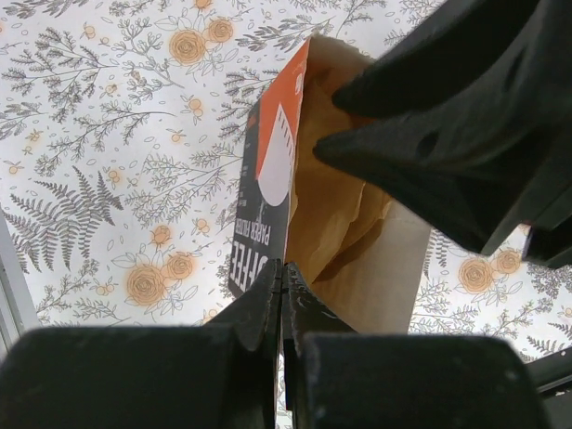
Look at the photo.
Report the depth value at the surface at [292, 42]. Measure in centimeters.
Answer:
roughly 40.8 cm
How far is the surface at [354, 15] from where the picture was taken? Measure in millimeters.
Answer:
roughly 413 mm
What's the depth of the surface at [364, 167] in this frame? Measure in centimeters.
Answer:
roughly 13.8 cm
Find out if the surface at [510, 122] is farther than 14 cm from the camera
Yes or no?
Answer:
no
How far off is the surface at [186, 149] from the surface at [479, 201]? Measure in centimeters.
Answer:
roughly 33.5 cm
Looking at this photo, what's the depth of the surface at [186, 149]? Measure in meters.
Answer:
roughly 0.396 m
